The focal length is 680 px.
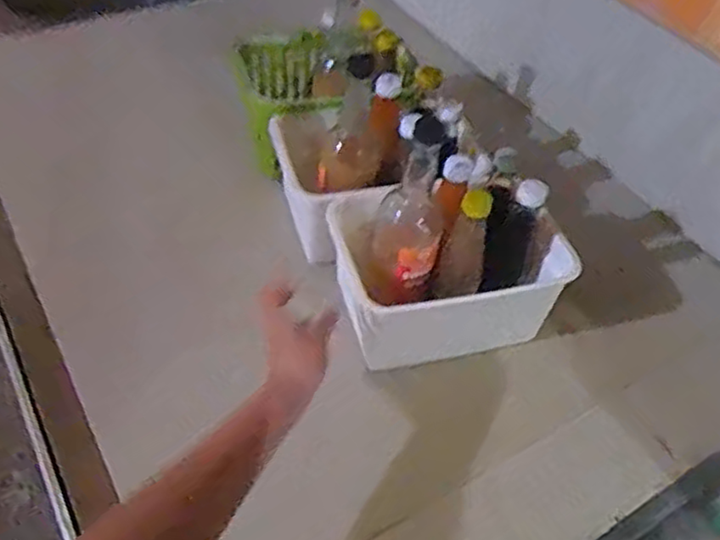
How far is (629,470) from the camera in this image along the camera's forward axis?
762mm

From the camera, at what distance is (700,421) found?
2.657ft

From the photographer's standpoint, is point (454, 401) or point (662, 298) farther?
point (662, 298)

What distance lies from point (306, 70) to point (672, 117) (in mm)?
555

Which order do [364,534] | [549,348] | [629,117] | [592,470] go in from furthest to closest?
[629,117]
[549,348]
[592,470]
[364,534]

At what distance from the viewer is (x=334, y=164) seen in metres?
0.838

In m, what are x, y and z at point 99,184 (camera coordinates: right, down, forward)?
(-0.332, -0.109, 0.870)

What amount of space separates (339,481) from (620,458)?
1.059 ft

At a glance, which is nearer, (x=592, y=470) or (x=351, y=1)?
(x=592, y=470)

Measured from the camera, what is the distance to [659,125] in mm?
1038

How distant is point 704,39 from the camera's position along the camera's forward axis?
0.628 meters

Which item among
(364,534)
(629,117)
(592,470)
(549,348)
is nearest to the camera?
(364,534)

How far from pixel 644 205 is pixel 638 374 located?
332mm

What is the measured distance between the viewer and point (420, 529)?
0.693 meters

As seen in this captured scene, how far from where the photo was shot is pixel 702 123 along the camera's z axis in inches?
39.17

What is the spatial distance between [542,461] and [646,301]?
30.2cm

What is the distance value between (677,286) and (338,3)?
1.986ft

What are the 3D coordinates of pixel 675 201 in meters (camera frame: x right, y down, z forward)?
(0.480, -0.104, 1.038)

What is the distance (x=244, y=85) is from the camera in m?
1.048

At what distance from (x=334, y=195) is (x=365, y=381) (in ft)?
0.748

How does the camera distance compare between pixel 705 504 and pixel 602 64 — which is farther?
pixel 602 64

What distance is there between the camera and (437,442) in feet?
2.491

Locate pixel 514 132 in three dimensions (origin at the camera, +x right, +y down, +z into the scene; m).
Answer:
(0.273, -0.243, 1.210)
